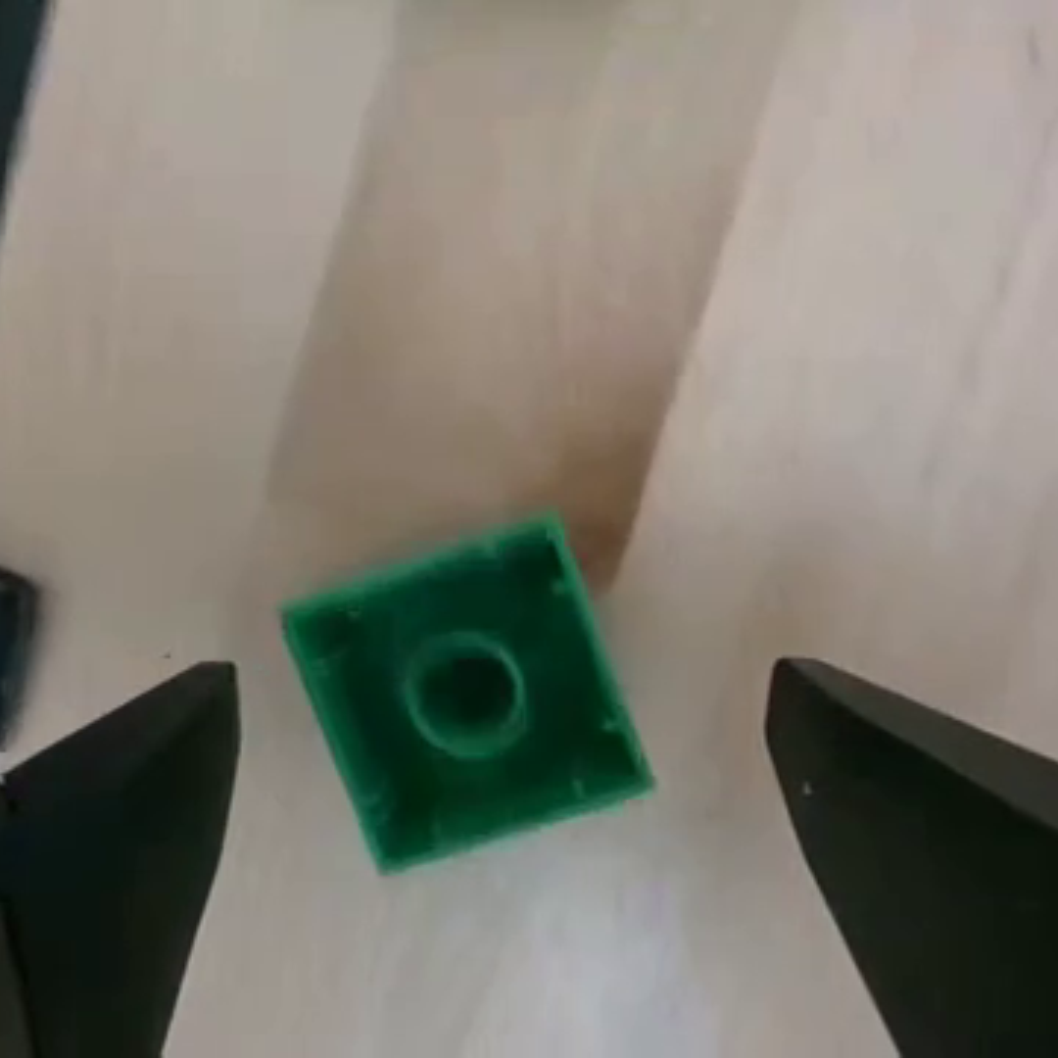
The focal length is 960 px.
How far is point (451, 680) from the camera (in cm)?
11.4
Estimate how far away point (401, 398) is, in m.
0.123
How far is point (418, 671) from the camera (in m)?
0.113
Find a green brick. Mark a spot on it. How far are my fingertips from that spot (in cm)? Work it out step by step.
Where the fingertips would meet: pixel (499, 698), depth ≈ 10.9 cm
Green brick: pixel (448, 650), depth ≈ 11.3 cm
Ahead = object depth - fingertip depth = 11.3 - 10.9 = 0.4 cm
Right of the fingertips ≈ -0.6 cm
Down from the fingertips ≈ -0.5 cm
Straight-line distance = √(ahead² + right² + down²) = √(0.4² + (-0.6)² + (-0.5)²) = 0.9 cm
